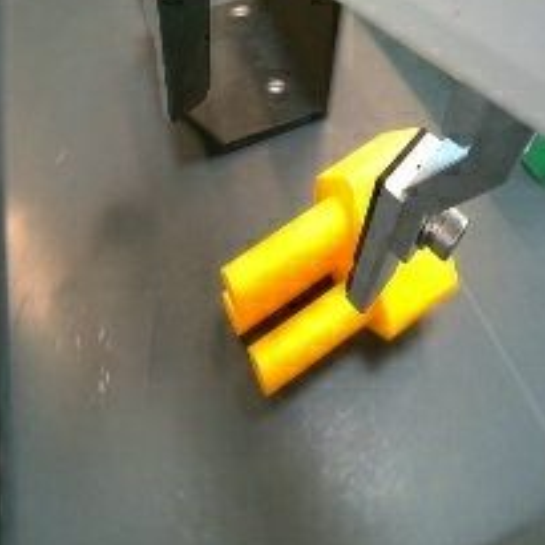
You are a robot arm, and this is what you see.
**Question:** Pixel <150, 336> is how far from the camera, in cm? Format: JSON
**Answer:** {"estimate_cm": 21.7}

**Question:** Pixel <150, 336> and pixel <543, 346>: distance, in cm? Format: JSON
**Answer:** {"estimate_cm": 20.6}

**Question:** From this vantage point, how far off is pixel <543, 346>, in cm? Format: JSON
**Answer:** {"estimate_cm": 22.7}

